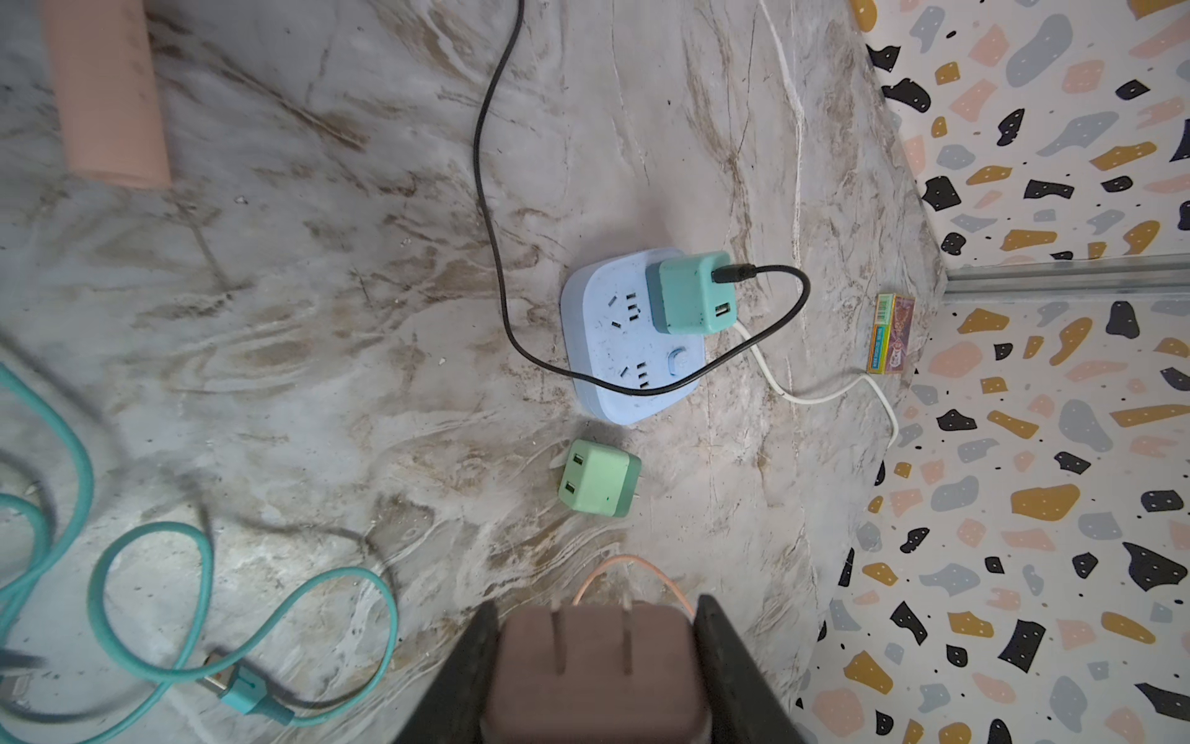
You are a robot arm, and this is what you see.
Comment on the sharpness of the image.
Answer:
Mostly clear, slightly soft
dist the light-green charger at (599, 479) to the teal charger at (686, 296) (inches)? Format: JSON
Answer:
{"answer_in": 4.7}
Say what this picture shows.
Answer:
It shows a wrist or gripper camera's view of a power strip, USB chargers and cables on a marble-patterned surface.
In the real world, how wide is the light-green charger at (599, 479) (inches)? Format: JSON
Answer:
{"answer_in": 2.0}
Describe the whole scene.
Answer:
A pale power strip sits on a marble-patterned surface with a teal charger plugged into it and a black cable attached to the charger. A light-green charger lies loose nearby, with teal cables at the lower left and a small colourful box to the right. A terrazzo-patterned surface runs along the right side, and part of a gripper shows at the bottom edge.
